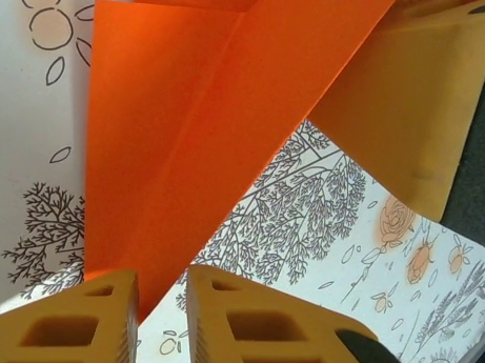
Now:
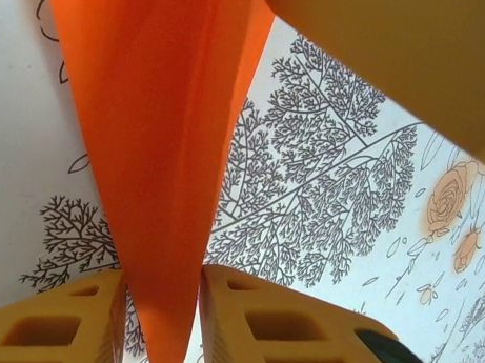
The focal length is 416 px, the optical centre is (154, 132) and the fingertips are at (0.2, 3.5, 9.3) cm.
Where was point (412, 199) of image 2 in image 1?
[365, 210]
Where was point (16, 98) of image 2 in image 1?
[8, 95]
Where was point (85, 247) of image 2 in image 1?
[62, 230]
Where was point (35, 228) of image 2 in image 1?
[18, 210]
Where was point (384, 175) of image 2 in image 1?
[337, 185]
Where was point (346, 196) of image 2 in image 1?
[302, 202]
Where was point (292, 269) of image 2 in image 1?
[251, 267]
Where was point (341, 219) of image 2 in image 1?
[297, 223]
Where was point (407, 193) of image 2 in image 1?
[360, 204]
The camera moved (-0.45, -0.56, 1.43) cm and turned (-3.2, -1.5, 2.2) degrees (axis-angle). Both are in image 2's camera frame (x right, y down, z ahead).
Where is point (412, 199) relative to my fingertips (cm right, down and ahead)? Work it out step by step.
In image 1: (365, 210)
Lens distortion: small
Corrected for the turn = (365, 210) rotated by (3.2, 1.5, -2.2) degrees = (379, 179)
Shift in x = 379 − 412 = -33 px
Pixels from centre = 379 − 154 = 225 px
Depth = (focal length × move right − pixels from centre × move ahead) / shift = (416 × (-0.45) − 225 × 1.43) / (-33) = (-187.2 − 321.75) / (-33) = -508.95 / (-33) = 15.4 cm
Right of the camera ≈ 9.7 cm
Down from the camera ≈ 2.5 cm
From the fingertips = (right, down, depth) − fingertips = (9.7, 2.5, 15.4) − (0.2, 3.5, 9.3) = (9.5, -1.0, 6.1) cm
Between the fingers? no
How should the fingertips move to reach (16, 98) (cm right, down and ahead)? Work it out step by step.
In image 1: (8, 95)
Lens distortion: small
Corrected for the turn = (8, 95) rotated by (3.2, 1.5, -2.2) degrees = (18, 77)
Shift in y = 77 − 98 = -21 px
Pixels from centre = 77 − 132 = -55 px
Depth = (focal length × move down − pixels from centre × move ahead) / shift = (416 × (-0.56) − (-55) × 1.43) / (-21) = (-232.96 − (-78.65)) / (-21) = -154.31 / (-21) = 7.3 cm
Right of the camera = (x − centre x) × depth / focal length = (16 − 154) × 7.3 / 416 = -2.4 cm
Down from the camera = (y − centre y) × depth / focal length = (98 − 132) × 7.3 / 416 = -0.6 cm
From the fingertips = (right, down, depth) − fingertips = (-2.4, -0.6, 7.3) − (0.2, 3.5, 9.3) = (-2.6, -4.1, -2.0) cm
Between the fingers? no
